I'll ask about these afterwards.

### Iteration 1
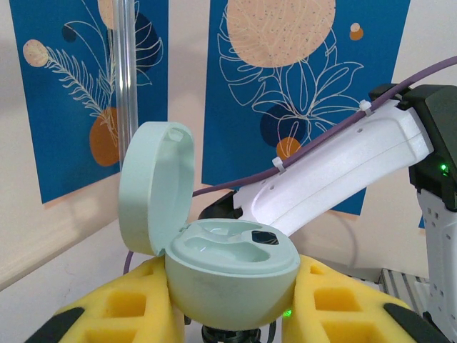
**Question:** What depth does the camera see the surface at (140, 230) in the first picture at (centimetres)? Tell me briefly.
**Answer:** Roughly 7.1 cm from the viewpoint.


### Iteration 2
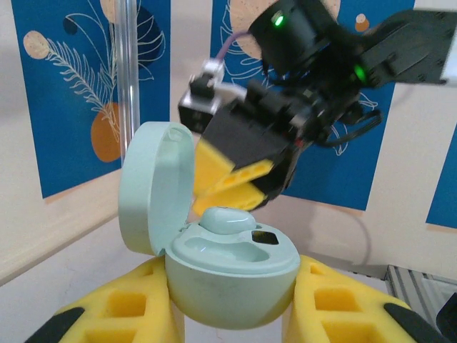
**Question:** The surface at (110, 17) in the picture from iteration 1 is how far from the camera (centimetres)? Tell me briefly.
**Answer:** 70.6 cm from the camera.


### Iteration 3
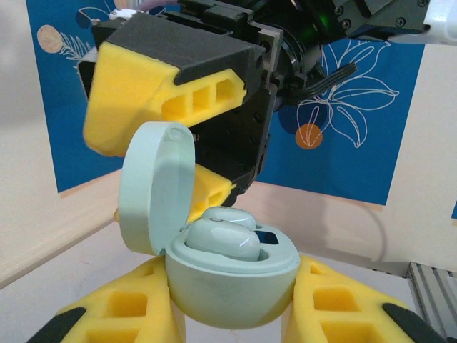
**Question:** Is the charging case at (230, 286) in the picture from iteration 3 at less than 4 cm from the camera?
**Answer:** No.

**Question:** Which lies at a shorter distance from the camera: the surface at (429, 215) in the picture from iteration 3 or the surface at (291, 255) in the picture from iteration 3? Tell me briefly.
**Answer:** The surface at (291, 255) in the picture from iteration 3, I think.

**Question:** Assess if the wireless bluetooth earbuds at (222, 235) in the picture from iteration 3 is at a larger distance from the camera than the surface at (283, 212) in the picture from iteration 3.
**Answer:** No.

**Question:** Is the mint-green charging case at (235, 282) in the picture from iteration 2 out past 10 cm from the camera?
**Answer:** No.

